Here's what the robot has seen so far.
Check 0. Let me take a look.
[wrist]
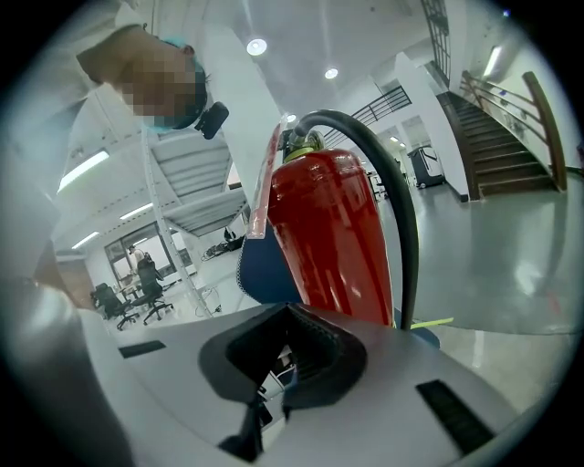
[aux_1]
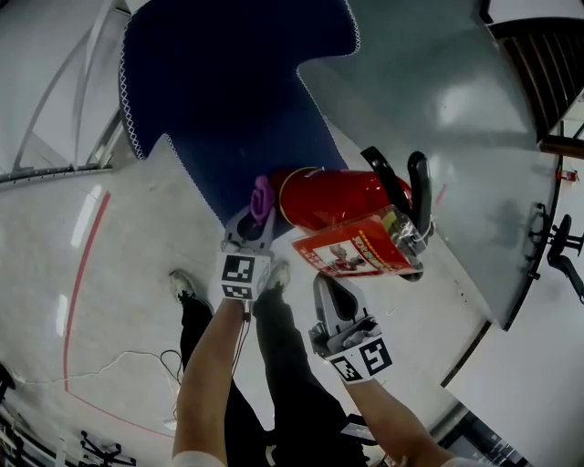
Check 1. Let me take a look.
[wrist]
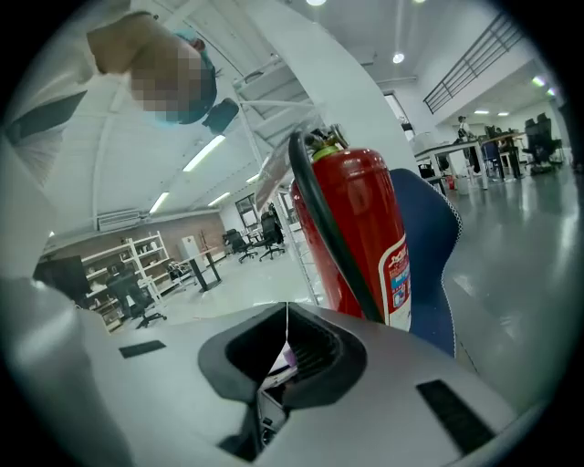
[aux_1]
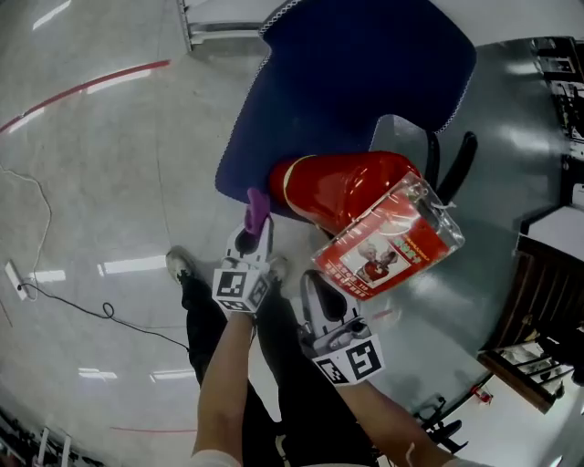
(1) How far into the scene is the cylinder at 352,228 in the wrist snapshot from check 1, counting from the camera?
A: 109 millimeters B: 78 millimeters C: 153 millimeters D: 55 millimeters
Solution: A
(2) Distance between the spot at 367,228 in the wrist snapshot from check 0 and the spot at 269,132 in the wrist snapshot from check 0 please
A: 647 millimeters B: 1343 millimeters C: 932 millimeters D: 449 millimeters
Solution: A
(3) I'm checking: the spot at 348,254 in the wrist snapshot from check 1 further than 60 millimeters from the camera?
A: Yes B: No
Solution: A
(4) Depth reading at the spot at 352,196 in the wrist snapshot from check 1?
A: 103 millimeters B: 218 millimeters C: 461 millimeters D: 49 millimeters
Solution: A
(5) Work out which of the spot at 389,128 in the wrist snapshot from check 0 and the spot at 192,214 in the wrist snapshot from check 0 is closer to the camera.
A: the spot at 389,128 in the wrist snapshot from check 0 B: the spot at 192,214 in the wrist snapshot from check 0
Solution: B
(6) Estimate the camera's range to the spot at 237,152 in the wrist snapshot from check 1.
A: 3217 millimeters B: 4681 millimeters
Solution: A
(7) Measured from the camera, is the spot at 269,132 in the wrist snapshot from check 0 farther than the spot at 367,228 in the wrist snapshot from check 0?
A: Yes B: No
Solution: A
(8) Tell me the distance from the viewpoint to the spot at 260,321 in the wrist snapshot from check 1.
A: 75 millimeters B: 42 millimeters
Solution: A
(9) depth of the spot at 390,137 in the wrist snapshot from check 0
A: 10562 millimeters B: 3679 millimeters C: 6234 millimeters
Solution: B
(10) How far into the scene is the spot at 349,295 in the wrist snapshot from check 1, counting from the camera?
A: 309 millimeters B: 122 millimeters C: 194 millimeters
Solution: B
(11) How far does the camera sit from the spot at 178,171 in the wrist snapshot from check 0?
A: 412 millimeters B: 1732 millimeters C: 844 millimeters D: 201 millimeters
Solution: C
